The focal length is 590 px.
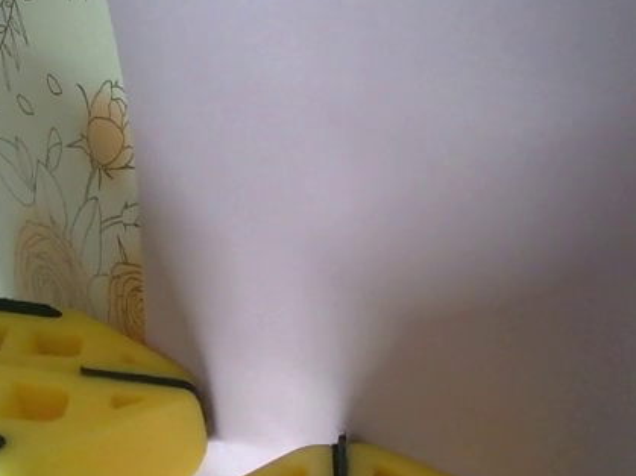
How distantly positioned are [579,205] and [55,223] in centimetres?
12.1

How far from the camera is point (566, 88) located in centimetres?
6.0

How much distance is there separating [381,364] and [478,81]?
41 mm

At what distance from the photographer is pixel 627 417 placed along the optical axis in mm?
63

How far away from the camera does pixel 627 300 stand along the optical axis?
0.200ft

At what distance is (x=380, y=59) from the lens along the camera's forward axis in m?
0.07

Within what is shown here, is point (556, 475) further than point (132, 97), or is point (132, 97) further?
point (132, 97)

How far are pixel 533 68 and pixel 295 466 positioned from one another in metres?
0.06

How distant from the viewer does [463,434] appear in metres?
0.08

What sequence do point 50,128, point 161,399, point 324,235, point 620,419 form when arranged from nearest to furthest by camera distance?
point 620,419 < point 324,235 < point 161,399 < point 50,128

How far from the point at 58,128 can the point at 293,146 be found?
0.07 m

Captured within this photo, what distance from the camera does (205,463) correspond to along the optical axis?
121mm

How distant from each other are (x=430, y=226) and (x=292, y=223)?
0.93 inches

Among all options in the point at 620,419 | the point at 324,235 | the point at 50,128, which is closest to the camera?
the point at 620,419

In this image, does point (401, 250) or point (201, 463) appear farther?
point (201, 463)

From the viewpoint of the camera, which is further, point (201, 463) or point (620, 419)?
point (201, 463)

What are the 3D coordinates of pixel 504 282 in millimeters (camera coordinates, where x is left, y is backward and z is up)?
(-22, -69, -5)

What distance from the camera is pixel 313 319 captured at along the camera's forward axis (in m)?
0.09

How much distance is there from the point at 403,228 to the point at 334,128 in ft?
0.05

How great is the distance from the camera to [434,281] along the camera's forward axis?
76mm

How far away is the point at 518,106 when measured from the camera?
6.4 cm

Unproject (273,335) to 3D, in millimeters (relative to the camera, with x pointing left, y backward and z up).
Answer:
(7, -98, -16)

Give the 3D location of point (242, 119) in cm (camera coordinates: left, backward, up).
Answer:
(1.2, -9.2, 1.8)
